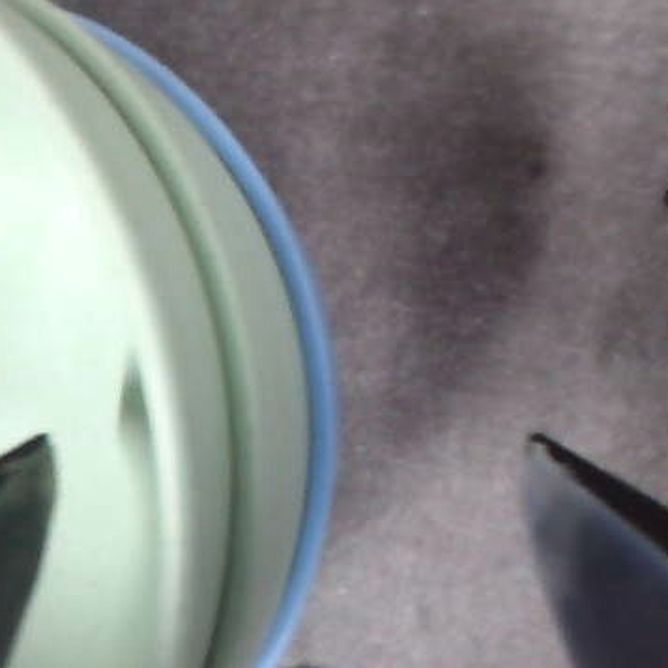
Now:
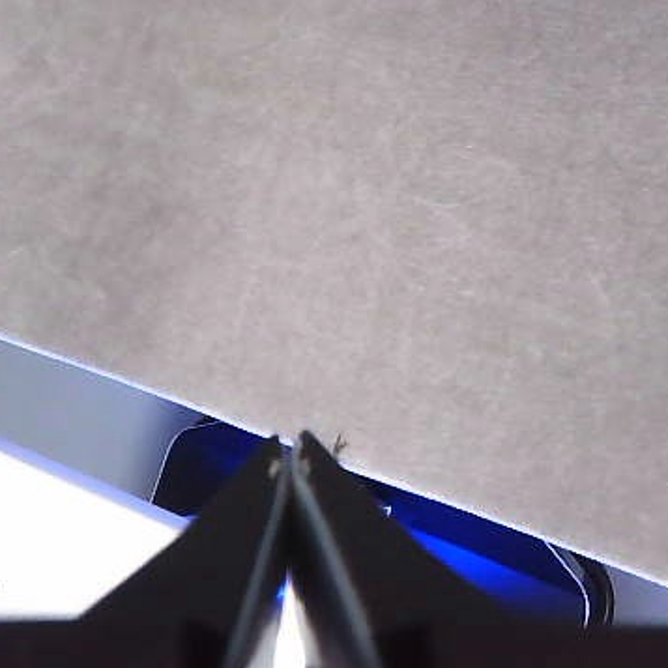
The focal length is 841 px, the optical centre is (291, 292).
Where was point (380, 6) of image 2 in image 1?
[385, 468]
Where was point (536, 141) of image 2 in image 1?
out of view
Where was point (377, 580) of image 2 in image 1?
on the gripper
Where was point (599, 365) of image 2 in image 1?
out of view
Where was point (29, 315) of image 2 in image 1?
out of view
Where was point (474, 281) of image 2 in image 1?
out of view
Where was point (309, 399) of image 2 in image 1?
out of view
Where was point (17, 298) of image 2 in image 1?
out of view
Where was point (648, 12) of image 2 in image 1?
out of view
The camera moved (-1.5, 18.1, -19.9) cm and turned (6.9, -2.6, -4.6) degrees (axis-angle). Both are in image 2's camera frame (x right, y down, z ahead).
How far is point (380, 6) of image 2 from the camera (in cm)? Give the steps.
Match in image 1: (385, 468)
Lens distortion: small
Without the rotation = (385, 468) rotated by (-6.9, 2.6, 4.6) degrees = (409, 587)
Parallax in y = 587 - 6 = 581 px
Pixels from centre = 587 - 292 = 295 px
Depth = (focal length * move down - pixels from centre * move ahead) / parallax = (841 * 18.1 - 295 * (-19.9)) / 581 = (15222.1 - (-5870.5)) / 581 = 21092.6 / 581 = 36.3 cm
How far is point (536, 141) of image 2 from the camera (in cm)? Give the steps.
Match in image 1: out of view, so can't triangulate
Depth by eye ~ 33.3 cm
